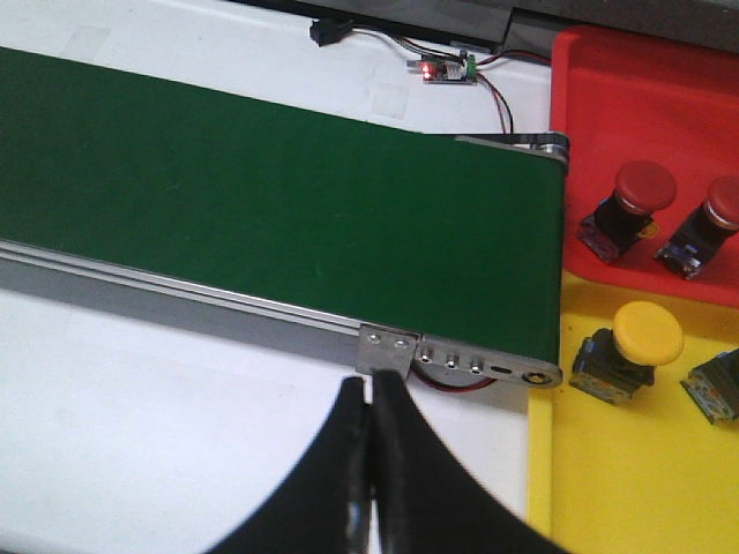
Q1. In the end effector frame, what up/down move lines me up with the yellow tray @ [637, 476]?
A1. 170 mm down in the wrist view.

Q2. Which way should I jog the tool to line it up with the red button @ [644, 184], left or right?
A2. Pretty sure it's right.

Q3. Is the yellow tray @ [637, 476] leftward or rightward of the gripper?
A3. I'd say right.

Q4. Work out how far left or right the yellow button @ [648, 334] is from the claw.
A4. 149 mm right, approximately.

Q5. Ignoring left-right and up-down, how far ahead of the fingers along the gripper's pointing direction is the yellow button @ [648, 334]?
A5. Something like 181 mm.

